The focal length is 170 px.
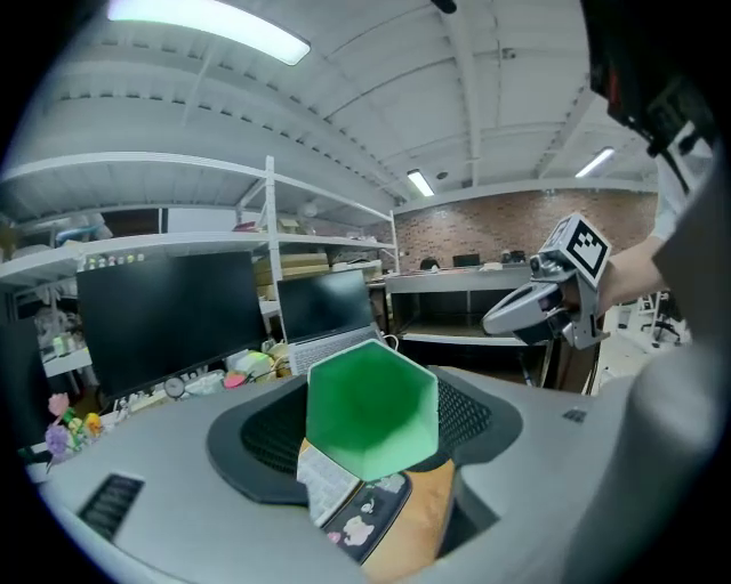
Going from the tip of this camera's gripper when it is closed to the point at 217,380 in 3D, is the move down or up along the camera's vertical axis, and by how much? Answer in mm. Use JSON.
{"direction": "down", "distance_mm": 234}

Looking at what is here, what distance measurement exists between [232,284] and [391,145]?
2.65 metres

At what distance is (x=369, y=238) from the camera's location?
2009 mm

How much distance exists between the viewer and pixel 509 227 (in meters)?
2.87

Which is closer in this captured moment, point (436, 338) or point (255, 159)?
point (436, 338)

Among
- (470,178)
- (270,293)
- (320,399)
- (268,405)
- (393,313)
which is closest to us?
(268,405)

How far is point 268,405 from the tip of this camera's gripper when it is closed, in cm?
7.5

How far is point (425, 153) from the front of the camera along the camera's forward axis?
7.217ft

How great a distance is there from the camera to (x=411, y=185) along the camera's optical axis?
10.957 feet

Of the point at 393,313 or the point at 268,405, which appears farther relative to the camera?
the point at 393,313

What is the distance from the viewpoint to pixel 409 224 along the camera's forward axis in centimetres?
402.6

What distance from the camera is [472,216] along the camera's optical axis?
326.6 centimetres

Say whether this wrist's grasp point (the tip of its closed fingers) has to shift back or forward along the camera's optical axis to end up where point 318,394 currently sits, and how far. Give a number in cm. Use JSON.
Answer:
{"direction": "back", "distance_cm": 3.3}

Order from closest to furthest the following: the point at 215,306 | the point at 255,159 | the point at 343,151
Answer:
the point at 215,306
the point at 255,159
the point at 343,151

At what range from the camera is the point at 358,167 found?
2.52 meters

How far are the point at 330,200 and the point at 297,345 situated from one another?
1397 mm

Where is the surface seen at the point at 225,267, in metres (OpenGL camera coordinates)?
(-0.480, 0.072, -0.486)

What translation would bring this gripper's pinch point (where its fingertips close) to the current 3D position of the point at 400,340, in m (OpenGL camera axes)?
(0.174, -0.226, -0.775)

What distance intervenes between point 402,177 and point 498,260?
263.5 cm

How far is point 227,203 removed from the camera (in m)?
1.08

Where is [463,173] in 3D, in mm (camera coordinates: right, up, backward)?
(1954, 2324, -2810)

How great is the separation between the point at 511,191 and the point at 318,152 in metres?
3.86

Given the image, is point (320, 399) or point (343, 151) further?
point (343, 151)

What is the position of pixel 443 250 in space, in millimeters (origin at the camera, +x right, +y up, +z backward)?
(1772, 878, -3684)

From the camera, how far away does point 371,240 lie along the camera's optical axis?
6.638ft

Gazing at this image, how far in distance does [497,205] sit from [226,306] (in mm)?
4503

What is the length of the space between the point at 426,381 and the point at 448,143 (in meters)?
3.01
